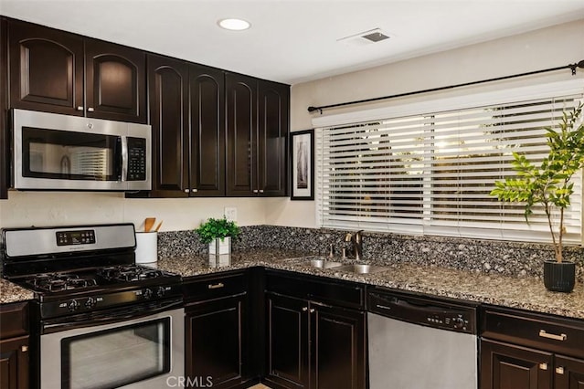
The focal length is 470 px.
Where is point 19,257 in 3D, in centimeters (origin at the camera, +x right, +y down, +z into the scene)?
(-156, 36, 269)

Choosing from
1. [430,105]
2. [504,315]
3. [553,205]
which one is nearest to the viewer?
[504,315]

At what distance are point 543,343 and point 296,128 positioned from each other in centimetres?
249

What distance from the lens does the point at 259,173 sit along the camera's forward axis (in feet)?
12.3

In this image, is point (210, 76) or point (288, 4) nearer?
point (288, 4)

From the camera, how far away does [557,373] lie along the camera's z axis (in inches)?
79.0

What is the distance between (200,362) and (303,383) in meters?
0.68

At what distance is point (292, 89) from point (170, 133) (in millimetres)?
1253

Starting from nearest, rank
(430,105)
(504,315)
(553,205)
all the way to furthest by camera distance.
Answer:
1. (504,315)
2. (553,205)
3. (430,105)

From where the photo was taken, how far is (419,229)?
3.20 metres

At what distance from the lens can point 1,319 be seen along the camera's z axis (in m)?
2.15

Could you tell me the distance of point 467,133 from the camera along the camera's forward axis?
2947 mm

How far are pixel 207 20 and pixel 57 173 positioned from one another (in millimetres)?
1169

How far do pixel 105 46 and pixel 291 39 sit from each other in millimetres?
1119

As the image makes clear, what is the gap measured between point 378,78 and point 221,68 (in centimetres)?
115

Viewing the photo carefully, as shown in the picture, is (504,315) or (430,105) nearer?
(504,315)

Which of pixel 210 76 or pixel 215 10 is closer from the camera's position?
pixel 215 10

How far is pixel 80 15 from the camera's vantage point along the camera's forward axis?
2.45 m

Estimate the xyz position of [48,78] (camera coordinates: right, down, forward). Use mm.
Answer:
(-1337, -636, 2586)

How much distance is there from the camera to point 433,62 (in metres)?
3.10

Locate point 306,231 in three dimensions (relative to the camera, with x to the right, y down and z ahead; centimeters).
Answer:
(12, 30, 384)

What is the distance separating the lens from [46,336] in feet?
7.36

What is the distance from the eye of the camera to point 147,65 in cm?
304
